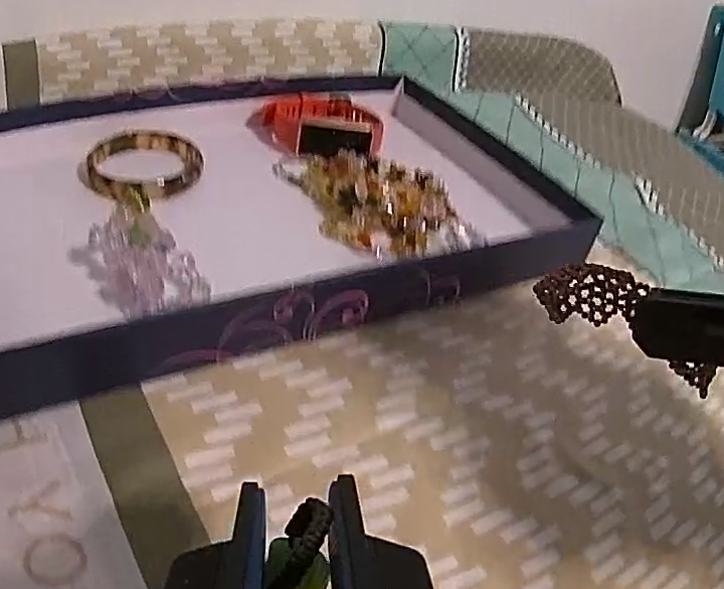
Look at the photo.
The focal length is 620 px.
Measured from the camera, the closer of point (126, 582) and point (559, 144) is point (126, 582).
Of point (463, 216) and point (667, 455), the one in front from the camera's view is point (667, 455).
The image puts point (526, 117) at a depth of 47.6 cm.
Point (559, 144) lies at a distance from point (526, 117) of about 3.8 cm.
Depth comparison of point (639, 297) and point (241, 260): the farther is point (241, 260).
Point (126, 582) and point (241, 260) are 15.0 cm apart.
